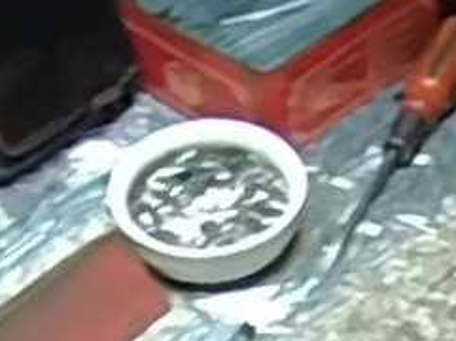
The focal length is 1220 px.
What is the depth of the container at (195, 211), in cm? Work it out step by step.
Endpoints: (105, 194), (308, 194)
Real size ~ 7.9 cm
Size in the image = 308 - 105 = 203 px
Distance from the camera = focal length * real size / size in the image = 1220 * 7.9 / 203 = 47.5 cm
